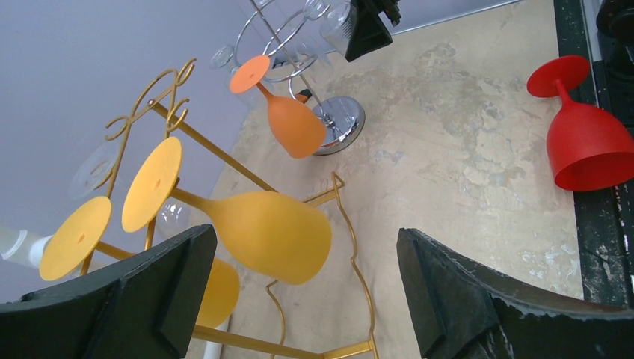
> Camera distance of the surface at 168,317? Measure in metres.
0.104m.
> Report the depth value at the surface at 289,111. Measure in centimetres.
52.0cm.
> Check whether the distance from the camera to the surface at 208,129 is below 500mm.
Nope.
